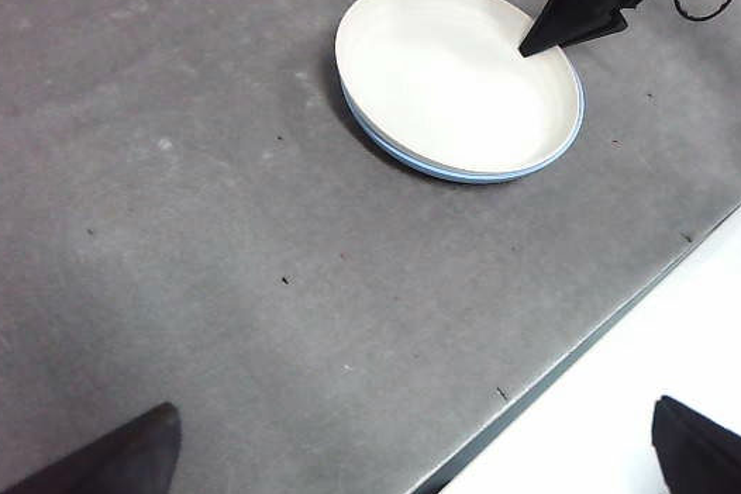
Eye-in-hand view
the white plate located at x=434, y=72 from gripper fingertips = 17.6 inches.
